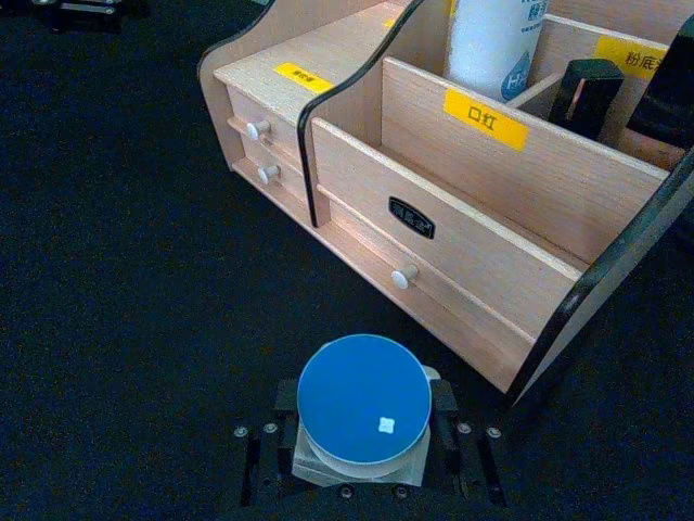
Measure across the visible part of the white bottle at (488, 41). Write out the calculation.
Real size ≈ 4.4 cm
Endpoints: (451, 31), (534, 53)
Size in the image = sqrt((534 - 451)^2 + (53 - 31)^2) = 86 px
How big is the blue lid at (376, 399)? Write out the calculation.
Real size ≈ 4.6 cm
Endpoints: (298, 399), (431, 399)
Size in the image = 431 - 298 = 133 px
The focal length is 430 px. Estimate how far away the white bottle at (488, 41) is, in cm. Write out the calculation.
Depth = focal length * real size / size in the image = 430 * 4.4 / 86 = 22.0 cm
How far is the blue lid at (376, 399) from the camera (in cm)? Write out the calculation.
Depth = focal length * real size / size in the image = 430 * 4.6 / 133 = 14.9 cm
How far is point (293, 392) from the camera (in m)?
0.149
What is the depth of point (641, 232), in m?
0.156
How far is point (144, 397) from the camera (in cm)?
23.3
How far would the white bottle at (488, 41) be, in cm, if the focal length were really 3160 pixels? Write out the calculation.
Depth = focal length * real size / size in the image = 3160 * 4.4 / 86 = 161.7 cm
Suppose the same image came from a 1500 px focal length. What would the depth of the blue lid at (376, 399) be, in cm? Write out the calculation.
Depth = focal length * real size / size in the image = 1500 * 4.6 / 133 = 51.9 cm
